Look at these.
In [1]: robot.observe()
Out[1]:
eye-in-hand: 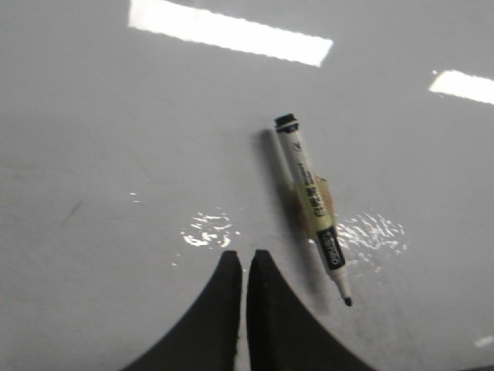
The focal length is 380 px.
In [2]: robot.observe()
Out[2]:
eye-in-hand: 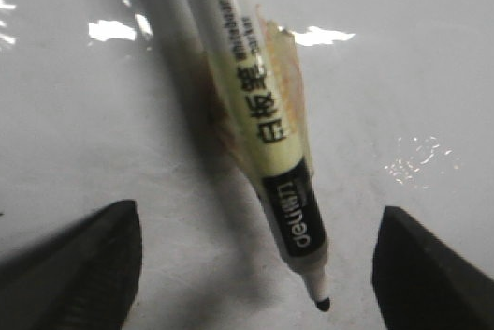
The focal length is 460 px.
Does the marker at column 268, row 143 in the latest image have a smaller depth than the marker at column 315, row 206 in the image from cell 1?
yep
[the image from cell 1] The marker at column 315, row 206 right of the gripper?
yep
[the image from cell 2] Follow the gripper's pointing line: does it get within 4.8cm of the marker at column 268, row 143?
yep
